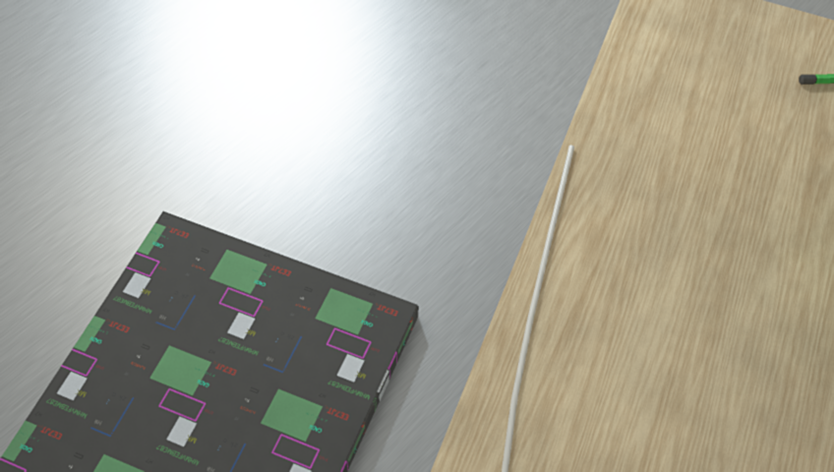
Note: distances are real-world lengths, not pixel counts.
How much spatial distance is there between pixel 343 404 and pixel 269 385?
0.04 m

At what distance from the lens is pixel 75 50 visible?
663 millimetres

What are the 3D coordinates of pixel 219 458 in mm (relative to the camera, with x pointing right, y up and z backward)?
(-102, -115, -498)

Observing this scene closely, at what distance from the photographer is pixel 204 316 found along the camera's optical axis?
1.777ft

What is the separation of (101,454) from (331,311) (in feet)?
0.47

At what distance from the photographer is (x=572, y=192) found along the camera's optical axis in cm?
60.5

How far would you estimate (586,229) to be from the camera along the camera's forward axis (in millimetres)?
591

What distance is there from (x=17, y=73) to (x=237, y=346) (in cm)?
27.0

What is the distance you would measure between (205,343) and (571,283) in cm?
21.4

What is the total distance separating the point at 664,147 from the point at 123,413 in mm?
367

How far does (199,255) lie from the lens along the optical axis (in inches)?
22.14

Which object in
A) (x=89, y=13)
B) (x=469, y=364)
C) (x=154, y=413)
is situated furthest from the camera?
(x=89, y=13)

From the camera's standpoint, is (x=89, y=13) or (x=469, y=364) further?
(x=89, y=13)

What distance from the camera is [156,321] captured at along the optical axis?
1.770 feet

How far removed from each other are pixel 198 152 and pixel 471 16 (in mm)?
217

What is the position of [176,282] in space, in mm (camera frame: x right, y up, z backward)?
(-138, -27, -552)

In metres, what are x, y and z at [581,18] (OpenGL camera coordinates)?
(0.117, 0.155, -0.686)

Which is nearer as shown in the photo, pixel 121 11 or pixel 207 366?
pixel 207 366

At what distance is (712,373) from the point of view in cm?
54.1

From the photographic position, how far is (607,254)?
58.1 cm

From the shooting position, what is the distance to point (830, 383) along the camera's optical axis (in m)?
0.54

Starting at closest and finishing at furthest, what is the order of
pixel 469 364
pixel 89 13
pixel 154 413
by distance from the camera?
pixel 154 413
pixel 469 364
pixel 89 13
